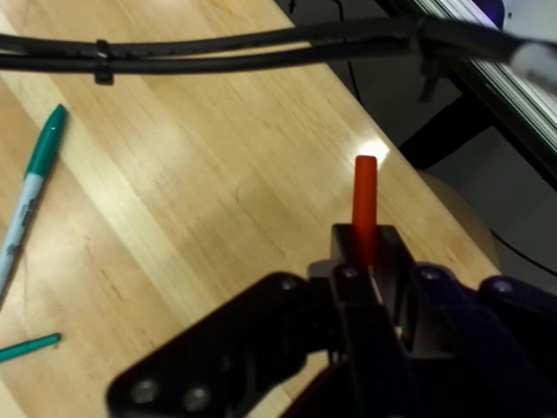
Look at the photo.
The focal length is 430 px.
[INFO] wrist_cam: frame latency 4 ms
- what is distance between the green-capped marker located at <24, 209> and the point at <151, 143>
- Looks like 9.4 cm.
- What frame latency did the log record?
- The log recorded a frame latency of 4 ms.
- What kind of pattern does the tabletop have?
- Wood grain in diagonal strips
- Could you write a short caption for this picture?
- A black gripper holds a slim red-orange object above a wooden table.
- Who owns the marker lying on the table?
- Can't tell from the photo
